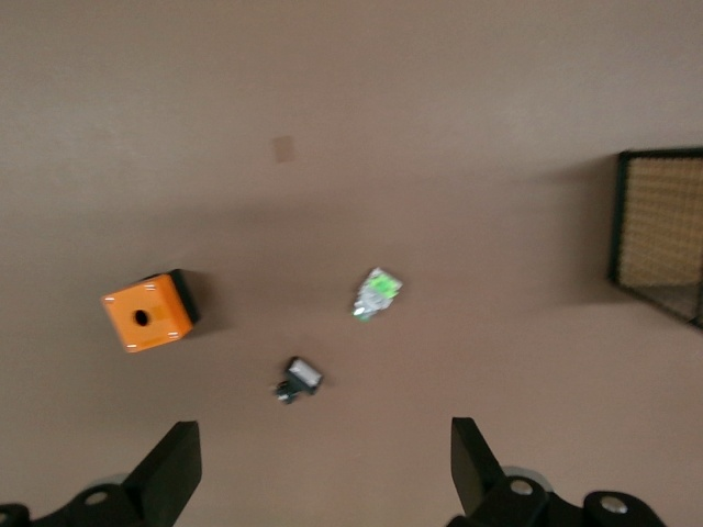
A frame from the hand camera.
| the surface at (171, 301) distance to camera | 51.6cm |
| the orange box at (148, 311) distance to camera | 50.4cm |
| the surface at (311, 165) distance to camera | 51.0cm |
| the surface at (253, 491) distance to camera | 64.1cm |
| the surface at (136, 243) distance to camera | 55.0cm |
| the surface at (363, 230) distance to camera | 52.7cm |
